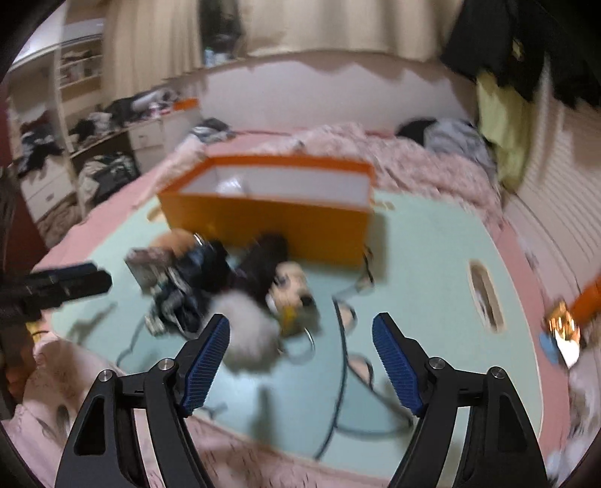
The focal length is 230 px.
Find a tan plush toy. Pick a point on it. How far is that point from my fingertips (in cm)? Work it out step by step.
Where the fingertips would meet: at (302, 319), depth ≈ 12.9 cm
Tan plush toy: at (291, 302), depth ≈ 16.2 cm
Forward = object depth − fingertip depth = 16.2 − 12.9 = 3.3 cm
Right of the fingertips ≈ -0.7 cm
Down from the fingertips ≈ -0.3 cm
Distance = √(forward² + right² + down²) = √(3.3² + (-0.7)² + (-0.3)²) = 3.4 cm
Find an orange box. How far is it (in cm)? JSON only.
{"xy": [293, 204], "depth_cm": 19.5}
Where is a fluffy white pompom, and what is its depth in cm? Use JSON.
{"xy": [253, 329], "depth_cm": 14.8}
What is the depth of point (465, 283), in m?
0.20
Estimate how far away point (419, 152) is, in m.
0.91
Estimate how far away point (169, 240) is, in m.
0.22
